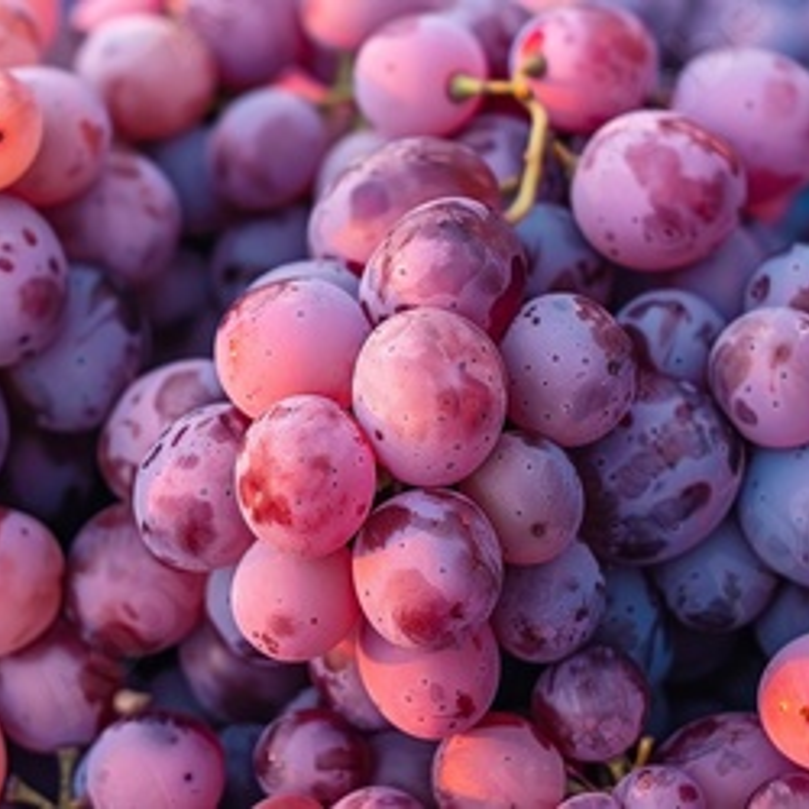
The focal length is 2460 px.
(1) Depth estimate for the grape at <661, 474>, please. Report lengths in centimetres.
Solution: It's about 28.6cm away.
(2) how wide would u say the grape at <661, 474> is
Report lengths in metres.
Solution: Maybe 0.022m.
